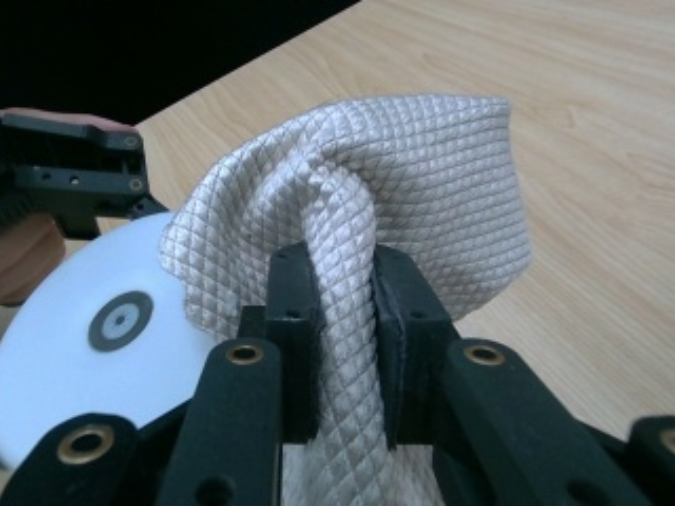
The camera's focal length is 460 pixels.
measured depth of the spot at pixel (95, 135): 18 centimetres.
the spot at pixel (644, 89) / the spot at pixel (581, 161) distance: 7 centimetres.
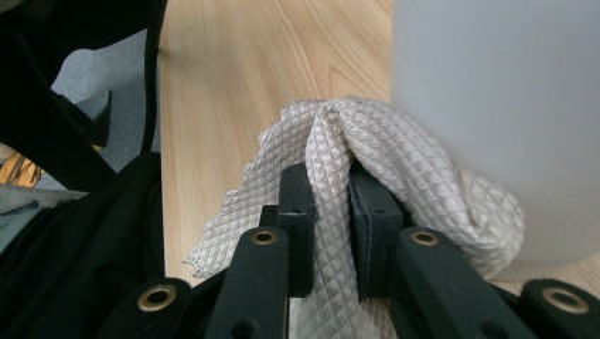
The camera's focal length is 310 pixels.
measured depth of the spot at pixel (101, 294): 19 centimetres.
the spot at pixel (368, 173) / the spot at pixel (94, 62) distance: 203 centimetres.
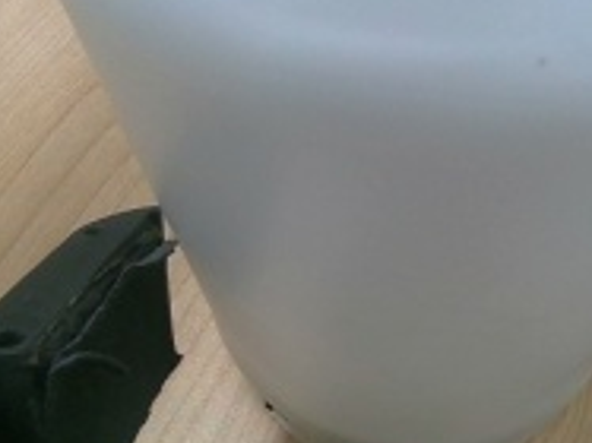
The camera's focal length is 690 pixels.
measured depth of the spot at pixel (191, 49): 5 centimetres.
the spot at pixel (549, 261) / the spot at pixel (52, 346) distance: 5 centimetres.
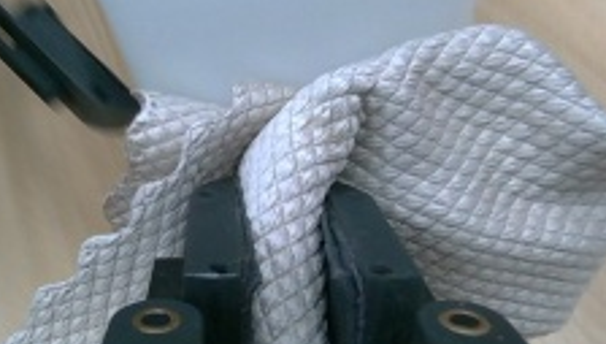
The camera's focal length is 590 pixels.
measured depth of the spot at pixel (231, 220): 9 centimetres.
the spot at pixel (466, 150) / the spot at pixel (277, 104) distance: 4 centimetres.
